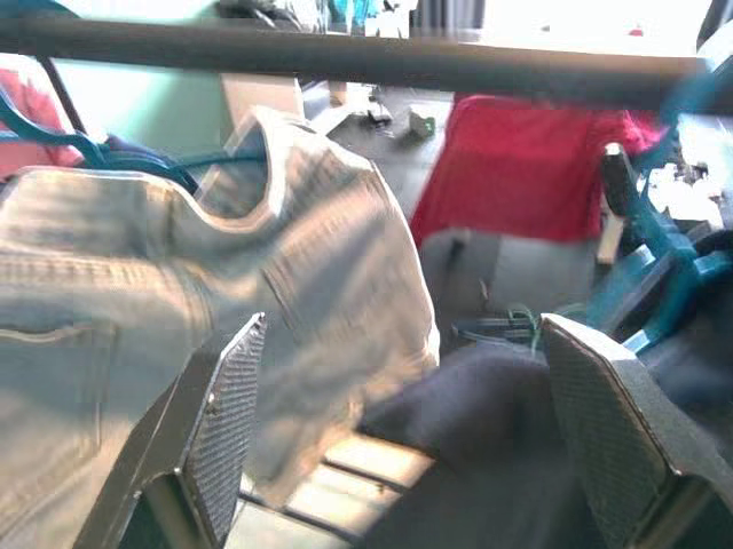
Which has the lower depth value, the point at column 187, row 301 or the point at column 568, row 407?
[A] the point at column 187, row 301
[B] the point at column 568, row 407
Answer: [B] the point at column 568, row 407
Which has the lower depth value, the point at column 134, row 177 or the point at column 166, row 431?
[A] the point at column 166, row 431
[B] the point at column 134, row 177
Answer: [A] the point at column 166, row 431
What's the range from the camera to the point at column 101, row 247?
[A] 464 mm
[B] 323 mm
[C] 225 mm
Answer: [C] 225 mm
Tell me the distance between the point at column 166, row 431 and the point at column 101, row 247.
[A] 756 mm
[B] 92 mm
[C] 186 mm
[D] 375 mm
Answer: [C] 186 mm
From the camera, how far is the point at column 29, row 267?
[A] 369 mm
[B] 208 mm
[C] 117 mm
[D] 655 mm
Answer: [B] 208 mm
